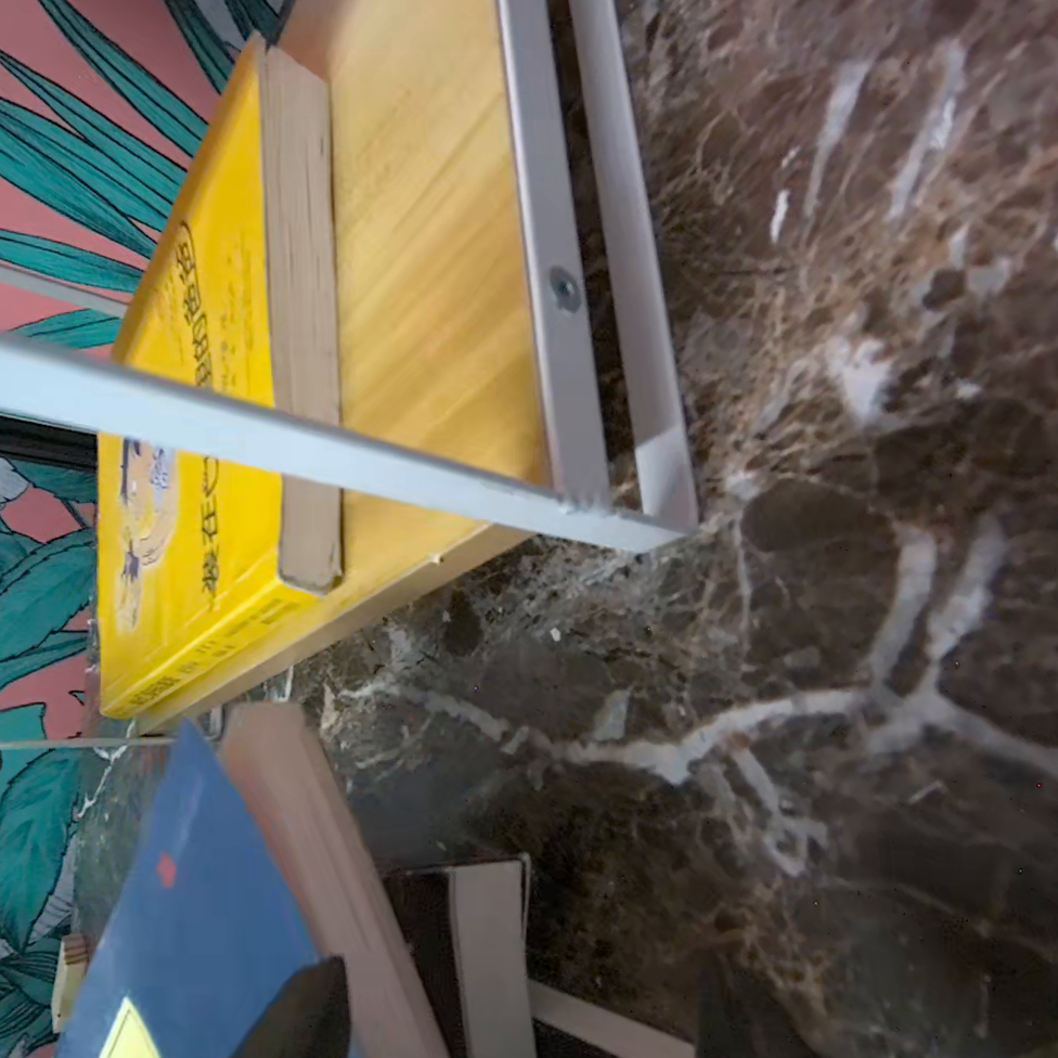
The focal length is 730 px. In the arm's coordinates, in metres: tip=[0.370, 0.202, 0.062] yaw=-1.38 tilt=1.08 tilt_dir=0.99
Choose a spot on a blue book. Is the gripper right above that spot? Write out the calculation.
Blue book: at (202, 947)
Spot straight below the gripper: (747, 937)
Offset right in the picture ≈ -0.085 m
Offset up in the picture ≈ -0.009 m
Picture right, in the arm's axes = (cos(yaw), sin(yaw)) = (cos(-1.38), sin(-1.38)) = (0.190, -0.982)
Picture up, in the arm's axes = (-sin(yaw), cos(yaw)) = (0.982, 0.190)
Move = offset right × picture right + offset up × picture up = -0.085 × (0.190, -0.982) + (-0.009) × (0.982, 0.190) = (-0.025, 0.082) m
New position = tip + move = (0.370, 0.202) + (-0.025, 0.082) = (0.345, 0.284) m
Distance to move = √((-0.025)² + 0.082²) = 0.086 m
Lined up (within 0.02 m)? 0.086 ≥ 0.02, so no
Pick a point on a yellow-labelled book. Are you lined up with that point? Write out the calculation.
Yellow-labelled book: at (216, 537)
Spot straight below the gripper: (747, 937)
Offset right in the picture ≈ -0.132 m
Offset up in the picture ≈ 0.082 m
Picture right, in the arm's axes = (cos(yaw), sin(yaw)) = (cos(-1.38), sin(-1.38)) = (0.190, -0.982)
Picture up, in the arm's axes = (-sin(yaw), cos(yaw)) = (0.982, 0.190)
Move = offset right × picture right + offset up × picture up = -0.132 × (0.190, -0.982) + 0.082 × (0.982, 0.190) = (0.055, 0.145) m
New position = tip + move = (0.370, 0.202) + (0.055, 0.145) = (0.425, 0.347) m
Distance to move = √(0.055² + 0.145²) = 0.155 m
Lined up (within 0.02 m)? 0.155 ≥ 0.02, so no
